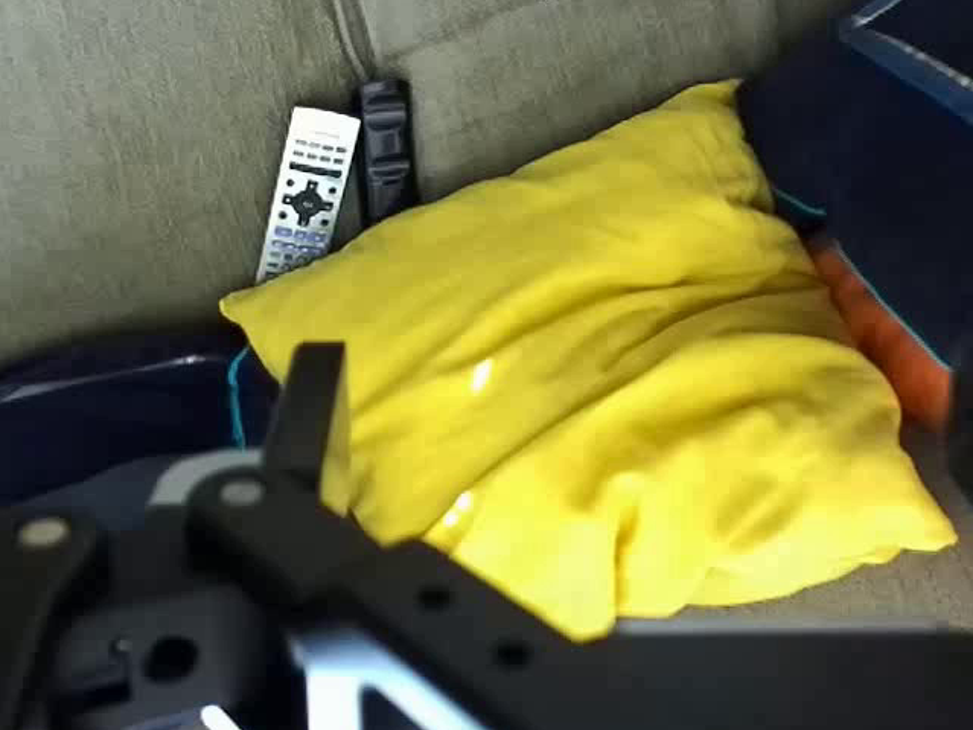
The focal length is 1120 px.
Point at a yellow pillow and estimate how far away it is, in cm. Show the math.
Location: (615, 429)
Edges: (484, 183), (671, 613)
Size in the image = sqrt((671 - 484)^2 + (613 - 183)^2) = 469 px
Actual size: about 32.3 cm
Depth = focal length * actual size / size in the image = 1120 * 32.3 / 469 = 77.1 cm
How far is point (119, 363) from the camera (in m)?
0.854
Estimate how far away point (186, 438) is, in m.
0.810
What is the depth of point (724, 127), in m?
0.799
